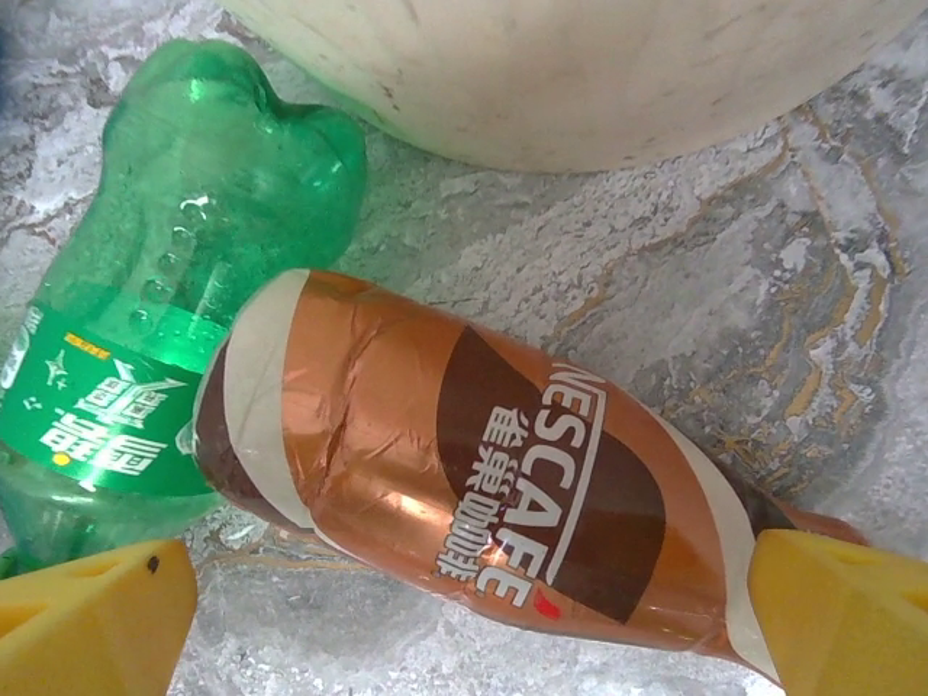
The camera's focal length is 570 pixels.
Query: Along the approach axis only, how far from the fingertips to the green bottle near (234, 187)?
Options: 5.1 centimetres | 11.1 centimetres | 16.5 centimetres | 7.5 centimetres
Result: 5.1 centimetres
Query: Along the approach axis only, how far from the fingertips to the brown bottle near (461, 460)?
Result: 1.1 centimetres
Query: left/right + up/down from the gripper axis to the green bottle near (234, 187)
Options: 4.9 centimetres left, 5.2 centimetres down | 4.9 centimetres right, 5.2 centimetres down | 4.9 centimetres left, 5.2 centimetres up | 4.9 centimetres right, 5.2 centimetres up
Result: 4.9 centimetres left, 5.2 centimetres up
